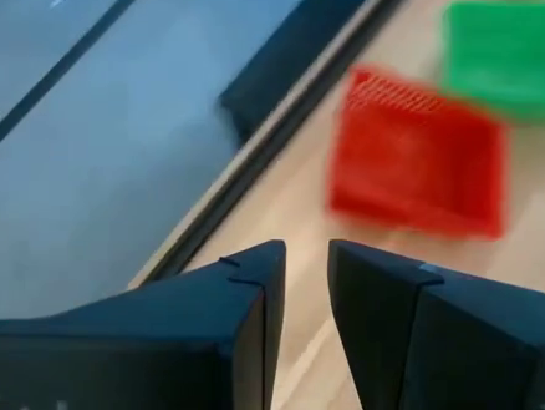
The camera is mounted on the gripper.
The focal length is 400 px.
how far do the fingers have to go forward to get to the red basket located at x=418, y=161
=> about 31.7 centimetres
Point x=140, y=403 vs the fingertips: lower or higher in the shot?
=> lower
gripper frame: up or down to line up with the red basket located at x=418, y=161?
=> down
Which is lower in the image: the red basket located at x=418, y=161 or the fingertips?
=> the fingertips
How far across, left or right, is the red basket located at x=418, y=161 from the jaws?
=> 14.6 centimetres to the right
